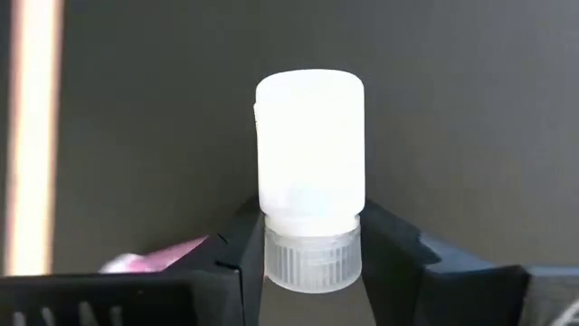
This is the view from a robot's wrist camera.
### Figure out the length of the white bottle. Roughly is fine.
0.07 metres, roughly.

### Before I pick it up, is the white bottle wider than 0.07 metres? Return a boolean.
false

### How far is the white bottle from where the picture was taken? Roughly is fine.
I'd say 0.08 metres.

